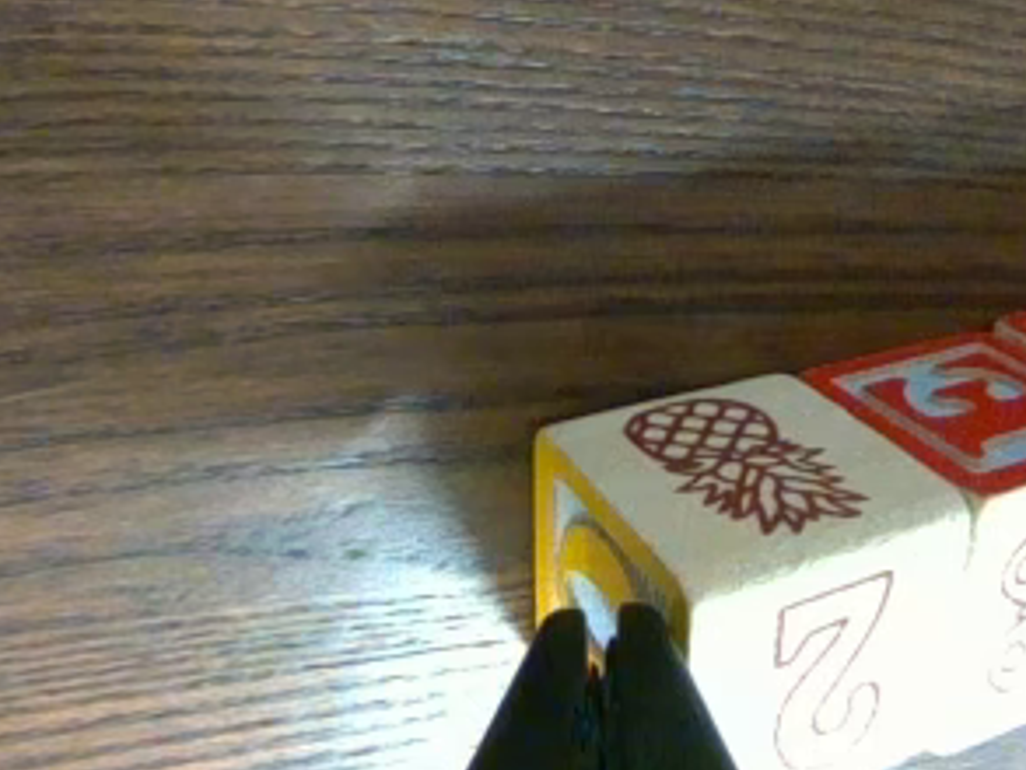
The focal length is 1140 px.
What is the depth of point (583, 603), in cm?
10.9
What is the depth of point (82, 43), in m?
0.086
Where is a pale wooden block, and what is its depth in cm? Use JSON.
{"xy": [737, 509], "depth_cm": 10.1}
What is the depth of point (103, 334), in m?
0.093
